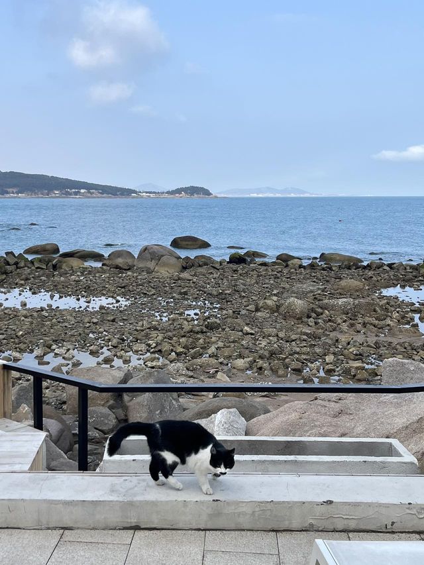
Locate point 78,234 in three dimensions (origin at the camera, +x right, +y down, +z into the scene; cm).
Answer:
(-1427, -517, 6356)

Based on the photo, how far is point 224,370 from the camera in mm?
12180

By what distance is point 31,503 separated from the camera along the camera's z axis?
3.28 meters

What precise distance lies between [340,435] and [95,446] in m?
3.39

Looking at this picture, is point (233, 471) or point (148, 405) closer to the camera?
point (233, 471)

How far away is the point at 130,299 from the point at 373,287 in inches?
381

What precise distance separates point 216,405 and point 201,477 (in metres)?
4.01

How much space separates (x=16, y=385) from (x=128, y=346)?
439 cm

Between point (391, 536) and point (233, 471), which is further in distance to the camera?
point (233, 471)

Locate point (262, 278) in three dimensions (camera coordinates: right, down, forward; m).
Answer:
(2.07, -0.16, 24.61)

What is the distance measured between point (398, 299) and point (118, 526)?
59.6 ft

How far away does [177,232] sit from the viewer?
7194 cm

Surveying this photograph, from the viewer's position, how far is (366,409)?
5871 mm

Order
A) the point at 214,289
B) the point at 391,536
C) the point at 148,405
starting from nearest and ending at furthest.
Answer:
the point at 391,536 < the point at 148,405 < the point at 214,289

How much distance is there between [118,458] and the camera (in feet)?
13.7

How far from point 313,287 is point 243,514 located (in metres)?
18.1

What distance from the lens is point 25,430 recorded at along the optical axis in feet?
16.5

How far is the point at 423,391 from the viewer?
4398 millimetres

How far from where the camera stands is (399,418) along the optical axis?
5289 millimetres

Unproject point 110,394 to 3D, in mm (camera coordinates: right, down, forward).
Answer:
(-1472, 1621, 8609)

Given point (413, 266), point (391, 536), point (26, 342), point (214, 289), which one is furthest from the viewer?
point (413, 266)

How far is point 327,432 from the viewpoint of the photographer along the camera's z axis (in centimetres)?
551

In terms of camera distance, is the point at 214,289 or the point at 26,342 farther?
the point at 214,289
